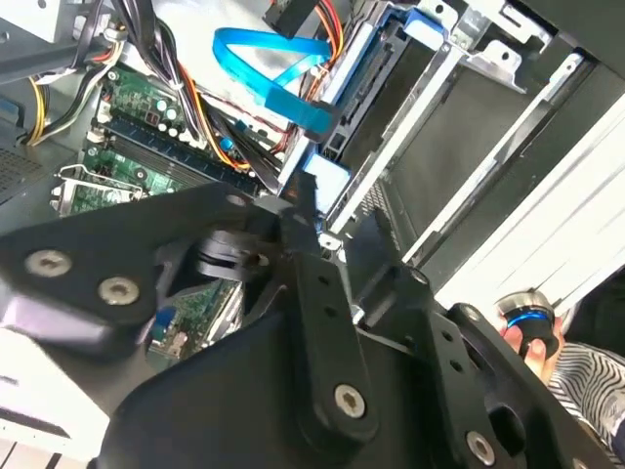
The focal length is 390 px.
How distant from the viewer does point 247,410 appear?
6.2 cm

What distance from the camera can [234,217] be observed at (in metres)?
0.10

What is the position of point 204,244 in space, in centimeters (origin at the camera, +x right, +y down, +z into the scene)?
(-2.7, 0.3, 9.8)

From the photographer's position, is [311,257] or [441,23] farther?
[441,23]

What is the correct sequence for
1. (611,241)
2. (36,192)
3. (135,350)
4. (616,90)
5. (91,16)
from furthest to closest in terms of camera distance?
(611,241), (36,192), (91,16), (616,90), (135,350)

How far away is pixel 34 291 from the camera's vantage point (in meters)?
0.06

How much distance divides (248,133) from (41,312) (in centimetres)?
29.1

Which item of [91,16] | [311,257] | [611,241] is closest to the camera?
[311,257]

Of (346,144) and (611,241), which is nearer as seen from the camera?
(346,144)

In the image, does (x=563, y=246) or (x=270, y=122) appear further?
(x=563, y=246)

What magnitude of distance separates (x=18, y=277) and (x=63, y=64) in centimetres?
23.0

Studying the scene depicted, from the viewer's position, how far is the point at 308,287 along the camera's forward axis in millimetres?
85

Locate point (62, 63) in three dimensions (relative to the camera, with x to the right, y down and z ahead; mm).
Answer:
(-151, -103, 233)

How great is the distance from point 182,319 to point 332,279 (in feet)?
1.27

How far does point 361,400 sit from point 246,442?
0.065ft

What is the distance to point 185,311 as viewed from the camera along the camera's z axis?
17.19 inches

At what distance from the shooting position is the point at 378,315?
116 mm

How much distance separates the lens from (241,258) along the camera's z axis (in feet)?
0.34

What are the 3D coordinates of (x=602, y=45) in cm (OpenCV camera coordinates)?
(11.3, -7.3, 14.8)

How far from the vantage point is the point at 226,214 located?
0.328 ft

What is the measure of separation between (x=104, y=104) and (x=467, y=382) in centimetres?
33.9

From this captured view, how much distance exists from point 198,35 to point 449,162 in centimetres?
21.8

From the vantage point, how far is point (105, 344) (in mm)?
62
